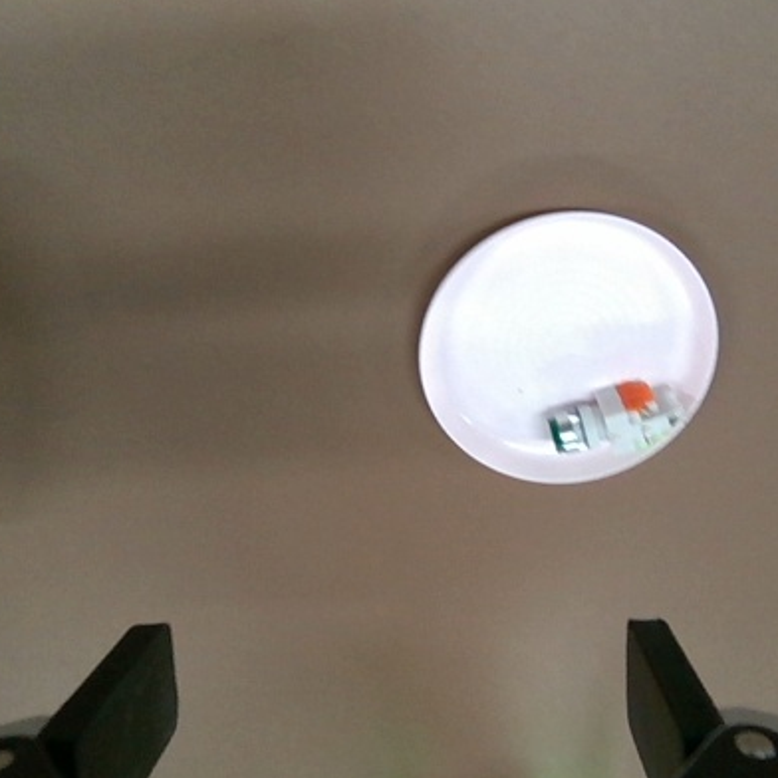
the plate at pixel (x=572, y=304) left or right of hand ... right
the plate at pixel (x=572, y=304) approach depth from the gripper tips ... 322 mm
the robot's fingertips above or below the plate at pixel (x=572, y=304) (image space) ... below
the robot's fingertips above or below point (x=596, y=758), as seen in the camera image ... above
